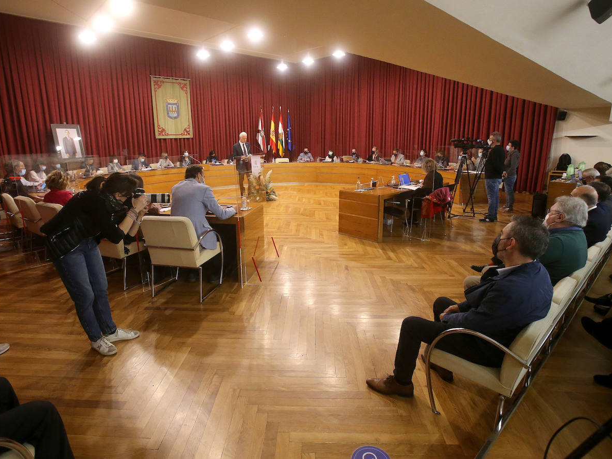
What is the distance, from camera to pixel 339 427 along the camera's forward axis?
1.90 metres

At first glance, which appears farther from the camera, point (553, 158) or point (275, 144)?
point (275, 144)

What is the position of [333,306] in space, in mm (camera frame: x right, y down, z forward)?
(240, 692, 3220)

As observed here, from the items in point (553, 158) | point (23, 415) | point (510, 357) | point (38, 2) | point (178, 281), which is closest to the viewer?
point (23, 415)

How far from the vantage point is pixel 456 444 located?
1.81 m

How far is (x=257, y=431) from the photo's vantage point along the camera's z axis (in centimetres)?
187

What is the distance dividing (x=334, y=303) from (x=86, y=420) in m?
2.02

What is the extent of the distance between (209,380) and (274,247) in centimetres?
254

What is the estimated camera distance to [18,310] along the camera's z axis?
10.3 ft

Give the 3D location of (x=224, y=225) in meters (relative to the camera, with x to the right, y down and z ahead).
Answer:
(-0.90, -0.04, 3.90)

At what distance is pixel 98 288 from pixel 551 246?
9.79ft

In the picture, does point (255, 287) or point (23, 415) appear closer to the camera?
point (23, 415)

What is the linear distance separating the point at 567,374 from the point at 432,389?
3.25 ft

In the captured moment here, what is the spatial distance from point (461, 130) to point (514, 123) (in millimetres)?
1283

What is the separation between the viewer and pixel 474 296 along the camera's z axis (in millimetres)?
1921

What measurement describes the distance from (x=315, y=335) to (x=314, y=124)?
1142 centimetres

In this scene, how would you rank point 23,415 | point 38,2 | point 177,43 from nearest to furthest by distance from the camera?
point 23,415, point 38,2, point 177,43

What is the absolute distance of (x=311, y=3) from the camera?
303cm

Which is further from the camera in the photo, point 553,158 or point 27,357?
point 553,158

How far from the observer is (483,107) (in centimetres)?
891

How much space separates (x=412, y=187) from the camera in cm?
566

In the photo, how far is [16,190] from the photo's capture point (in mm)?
5168

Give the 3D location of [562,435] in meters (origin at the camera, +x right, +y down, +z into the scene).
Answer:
(1.01, 0.81, 1.45)
